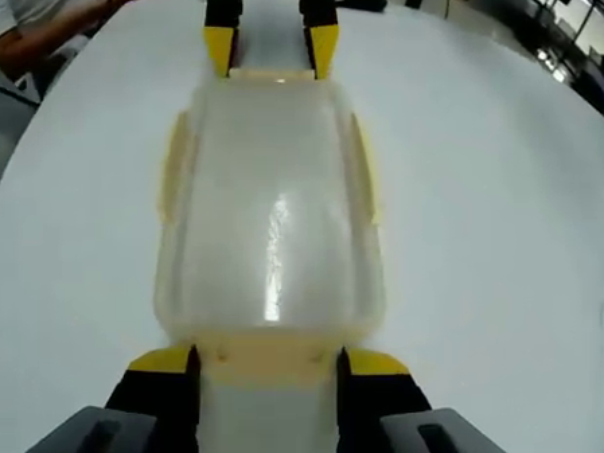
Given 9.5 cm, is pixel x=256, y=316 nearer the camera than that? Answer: No
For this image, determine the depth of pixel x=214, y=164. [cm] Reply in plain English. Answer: From the viewpoint of this photo, pixel x=214, y=164 is 15.6 cm away.
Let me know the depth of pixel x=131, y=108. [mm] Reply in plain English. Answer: In camera coordinates, pixel x=131, y=108 has a depth of 173 mm.
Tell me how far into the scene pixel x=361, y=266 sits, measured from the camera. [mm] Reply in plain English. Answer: In this image, the depth of pixel x=361, y=266 is roughly 142 mm.
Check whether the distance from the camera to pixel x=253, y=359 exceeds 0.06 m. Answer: Yes
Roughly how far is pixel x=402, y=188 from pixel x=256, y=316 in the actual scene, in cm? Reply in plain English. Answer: Straight-line distance, pixel x=402, y=188 to pixel x=256, y=316: 11.3 cm.
